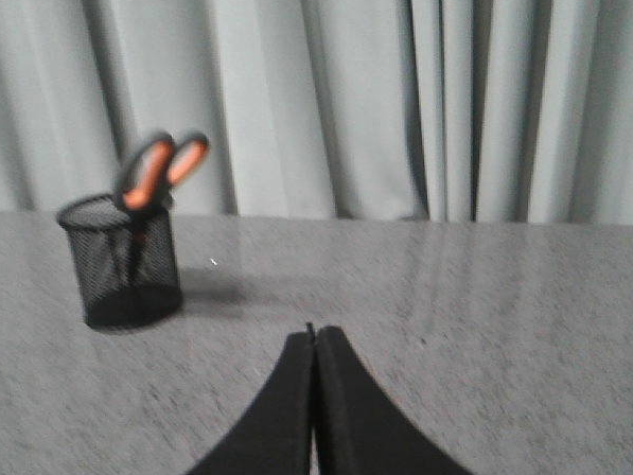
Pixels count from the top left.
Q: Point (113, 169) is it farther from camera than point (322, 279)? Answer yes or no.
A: yes
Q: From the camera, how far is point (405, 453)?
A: Seen from the camera, point (405, 453) lies at a depth of 6.8 cm.
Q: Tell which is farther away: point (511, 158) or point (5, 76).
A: Comparing how far point (511, 158) and point (5, 76) are from the camera, the farther is point (5, 76).
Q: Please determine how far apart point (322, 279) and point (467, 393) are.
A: The distance separating point (322, 279) and point (467, 393) is roughly 19.3 cm.
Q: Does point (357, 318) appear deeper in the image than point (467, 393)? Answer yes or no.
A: yes
